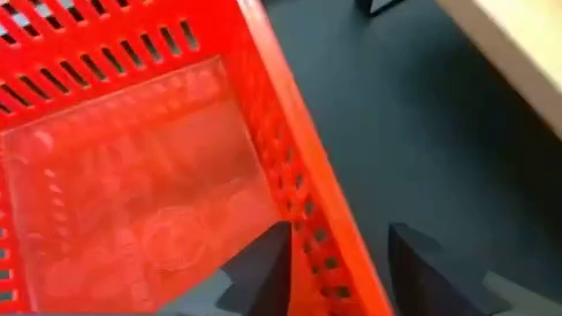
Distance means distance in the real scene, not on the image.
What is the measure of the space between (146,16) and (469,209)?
0.411 ft

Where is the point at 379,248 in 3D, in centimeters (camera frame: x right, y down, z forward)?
(3.3, 3.1, 12.3)

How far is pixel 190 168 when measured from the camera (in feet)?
0.44

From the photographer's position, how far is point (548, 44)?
0.10m

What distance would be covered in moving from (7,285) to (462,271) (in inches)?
5.29

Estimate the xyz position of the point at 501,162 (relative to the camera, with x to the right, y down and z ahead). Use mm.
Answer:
(79, 2, 128)

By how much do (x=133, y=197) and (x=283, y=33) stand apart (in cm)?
8.4

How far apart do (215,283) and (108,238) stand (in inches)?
3.00

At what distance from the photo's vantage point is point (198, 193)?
131 mm

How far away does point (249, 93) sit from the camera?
0.11 metres

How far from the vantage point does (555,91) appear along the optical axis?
93mm

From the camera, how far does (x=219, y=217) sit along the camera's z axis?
0.13 metres

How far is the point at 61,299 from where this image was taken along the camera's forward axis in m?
0.12

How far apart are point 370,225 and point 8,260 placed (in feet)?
0.39

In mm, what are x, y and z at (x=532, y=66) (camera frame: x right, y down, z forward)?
(68, -25, 96)

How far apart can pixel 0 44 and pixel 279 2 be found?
0.10 metres

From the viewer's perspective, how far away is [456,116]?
0.13 m

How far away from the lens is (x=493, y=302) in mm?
58
